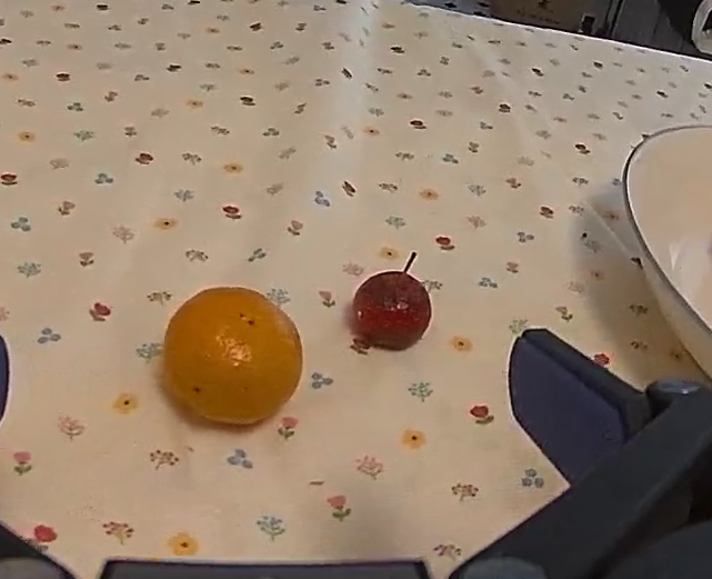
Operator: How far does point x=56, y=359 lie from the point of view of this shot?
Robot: I'd say 241 millimetres.
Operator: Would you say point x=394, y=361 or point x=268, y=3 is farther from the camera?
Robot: That would be point x=268, y=3.
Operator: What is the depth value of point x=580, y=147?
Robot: Approximately 411 millimetres.
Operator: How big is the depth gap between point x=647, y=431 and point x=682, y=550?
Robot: 23 millimetres behind.
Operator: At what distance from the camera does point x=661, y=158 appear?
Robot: The camera is 348 millimetres from point x=661, y=158.
